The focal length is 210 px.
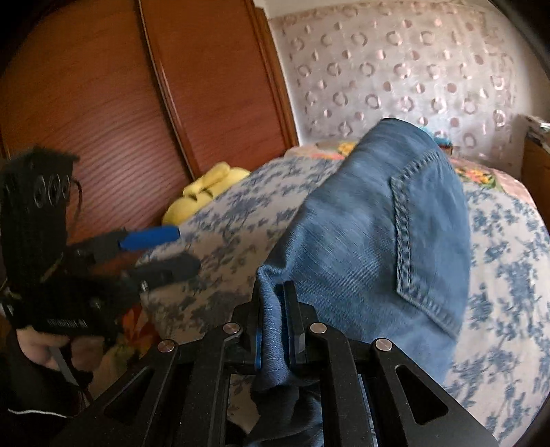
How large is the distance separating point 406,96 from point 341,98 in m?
0.608

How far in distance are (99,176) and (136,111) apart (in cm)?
25.8

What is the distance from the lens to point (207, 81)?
0.724m

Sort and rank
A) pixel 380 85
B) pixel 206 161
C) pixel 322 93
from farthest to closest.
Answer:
pixel 322 93
pixel 380 85
pixel 206 161

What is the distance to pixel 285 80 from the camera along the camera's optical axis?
1773mm

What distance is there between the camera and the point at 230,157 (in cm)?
94.3

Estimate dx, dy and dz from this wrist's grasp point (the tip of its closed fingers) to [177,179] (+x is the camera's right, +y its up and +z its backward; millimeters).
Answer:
(-363, 278, -637)

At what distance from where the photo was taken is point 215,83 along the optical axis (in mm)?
754

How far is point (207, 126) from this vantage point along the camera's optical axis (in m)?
0.804

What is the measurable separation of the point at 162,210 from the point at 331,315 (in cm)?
78.7

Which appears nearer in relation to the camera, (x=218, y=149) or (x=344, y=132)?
(x=218, y=149)

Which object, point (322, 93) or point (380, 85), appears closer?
point (380, 85)

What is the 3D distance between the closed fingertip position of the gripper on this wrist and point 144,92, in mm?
836

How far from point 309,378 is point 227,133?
1010mm

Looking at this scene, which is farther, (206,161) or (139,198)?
(206,161)

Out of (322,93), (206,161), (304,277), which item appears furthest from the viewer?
(322,93)

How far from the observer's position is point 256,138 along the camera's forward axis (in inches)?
40.89

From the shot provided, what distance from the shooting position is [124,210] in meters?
0.623

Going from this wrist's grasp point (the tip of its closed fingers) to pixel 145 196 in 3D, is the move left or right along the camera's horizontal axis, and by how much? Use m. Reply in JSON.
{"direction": "left", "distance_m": 0.450}

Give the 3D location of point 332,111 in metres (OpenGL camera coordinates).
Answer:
(0.600, 1.246, -1.756)

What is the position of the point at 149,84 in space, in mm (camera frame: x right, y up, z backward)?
(-438, 572, -544)

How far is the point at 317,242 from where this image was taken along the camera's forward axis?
0.408ft

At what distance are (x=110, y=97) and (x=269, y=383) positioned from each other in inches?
33.26

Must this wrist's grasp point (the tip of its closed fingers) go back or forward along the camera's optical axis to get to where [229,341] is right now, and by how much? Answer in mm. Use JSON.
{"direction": "back", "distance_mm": 54}

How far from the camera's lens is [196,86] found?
2.278 feet

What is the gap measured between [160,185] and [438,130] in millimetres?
2070

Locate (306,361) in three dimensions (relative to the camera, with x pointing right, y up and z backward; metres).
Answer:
(0.013, -0.044, -0.070)
